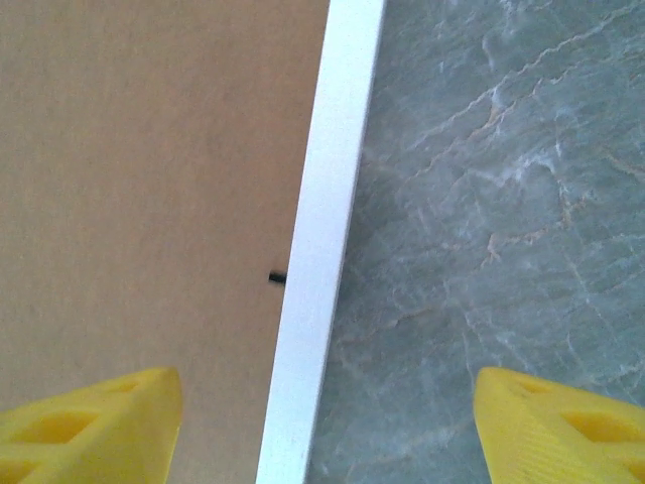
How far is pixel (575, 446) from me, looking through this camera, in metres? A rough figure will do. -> 0.06 m
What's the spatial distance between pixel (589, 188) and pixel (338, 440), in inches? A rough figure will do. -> 6 in
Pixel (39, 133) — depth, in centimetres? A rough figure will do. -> 15 cm
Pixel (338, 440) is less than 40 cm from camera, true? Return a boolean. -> True
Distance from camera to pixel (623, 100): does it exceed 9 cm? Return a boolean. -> True
